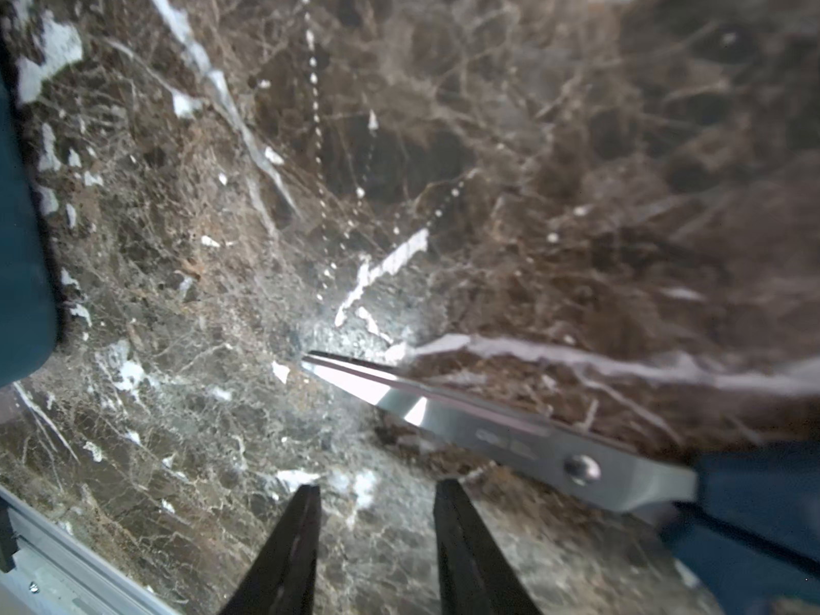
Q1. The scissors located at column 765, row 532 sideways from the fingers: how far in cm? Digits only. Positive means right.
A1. +7.7

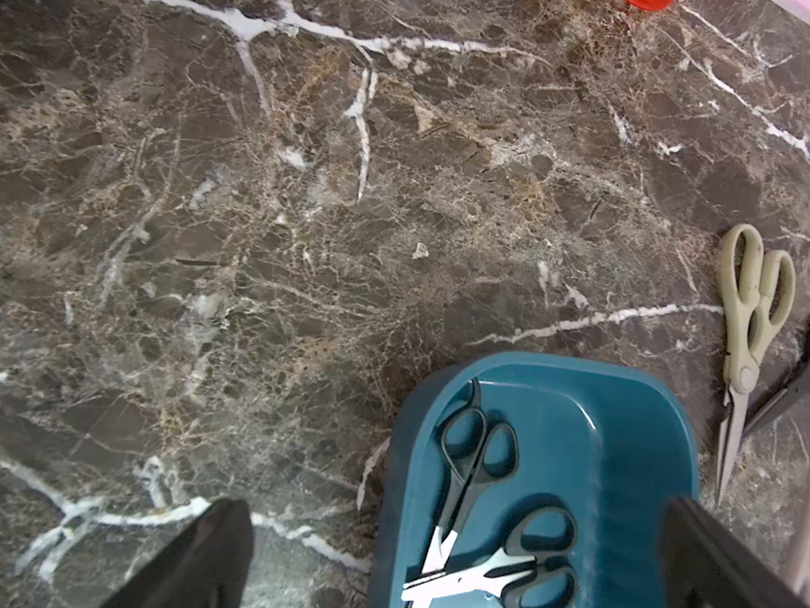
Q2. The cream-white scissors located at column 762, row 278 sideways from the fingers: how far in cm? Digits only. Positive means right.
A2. +24.9

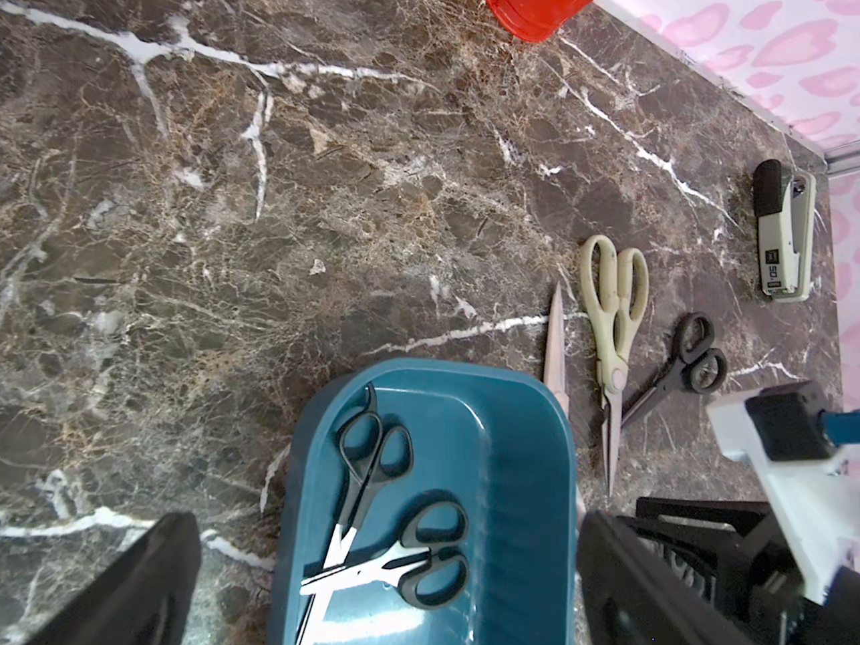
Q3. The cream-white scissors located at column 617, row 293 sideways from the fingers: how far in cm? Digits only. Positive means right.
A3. +19.7

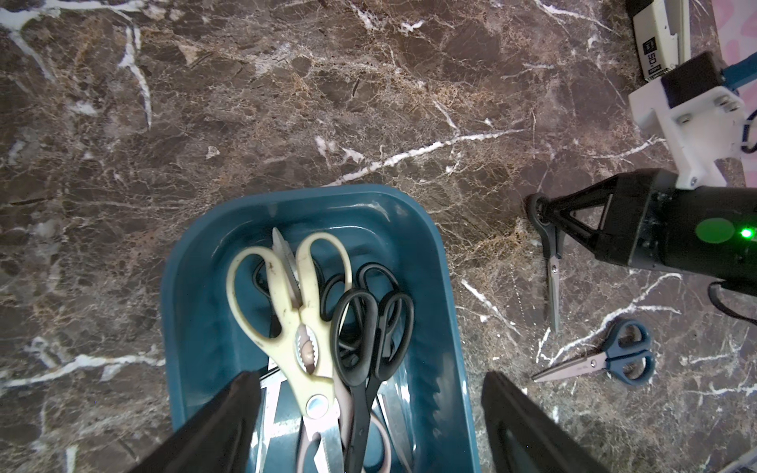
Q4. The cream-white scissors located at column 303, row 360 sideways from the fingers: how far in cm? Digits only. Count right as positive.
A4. -4.6

